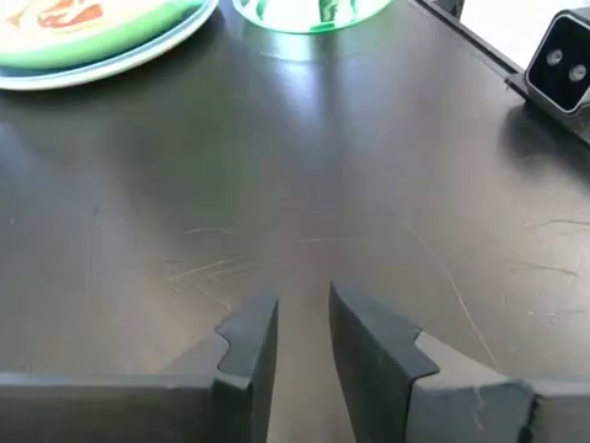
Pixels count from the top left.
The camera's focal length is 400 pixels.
### Please say distance from gripper finger tip until the green small plate at (x=92, y=44). Round it. Tell me briefly.
From the end effector fingertips to the green small plate at (x=92, y=44) it is 12 inches.

